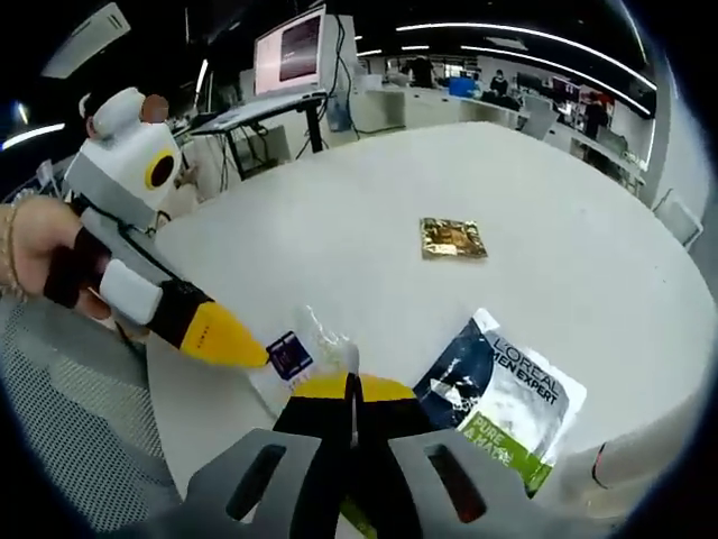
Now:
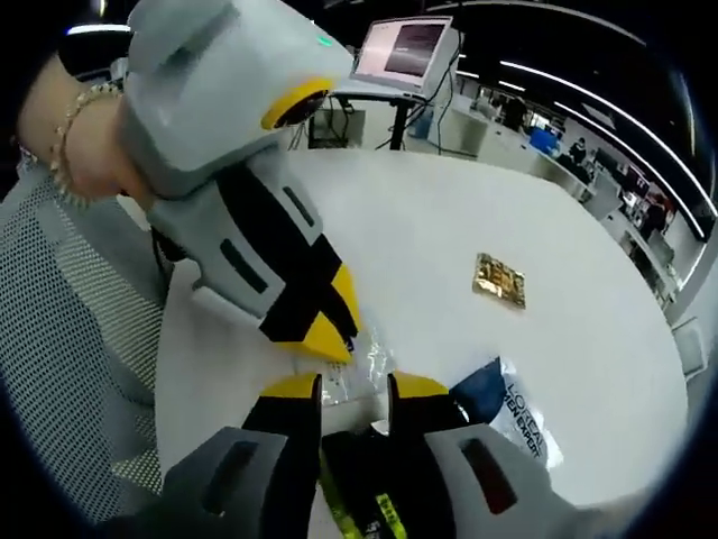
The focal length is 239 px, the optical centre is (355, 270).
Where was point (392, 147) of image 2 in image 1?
[314, 150]
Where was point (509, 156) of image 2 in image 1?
[435, 113]
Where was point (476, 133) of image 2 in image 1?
[396, 104]
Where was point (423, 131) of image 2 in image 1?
[346, 122]
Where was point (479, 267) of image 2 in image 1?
[425, 234]
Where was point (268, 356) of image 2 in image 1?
[247, 399]
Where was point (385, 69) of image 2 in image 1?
[280, 79]
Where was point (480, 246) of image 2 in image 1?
[421, 213]
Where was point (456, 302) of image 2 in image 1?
[409, 279]
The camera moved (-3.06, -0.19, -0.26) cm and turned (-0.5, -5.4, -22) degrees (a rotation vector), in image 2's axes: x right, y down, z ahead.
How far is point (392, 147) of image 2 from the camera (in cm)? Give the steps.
Same point in image 1: (314, 150)
Lens distortion: too large to triangulate
Depth ≈ 68.9 cm
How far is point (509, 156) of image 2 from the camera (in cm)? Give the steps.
Same point in image 1: (435, 113)
Lens distortion: too large to triangulate
Depth ≈ 191.3 cm
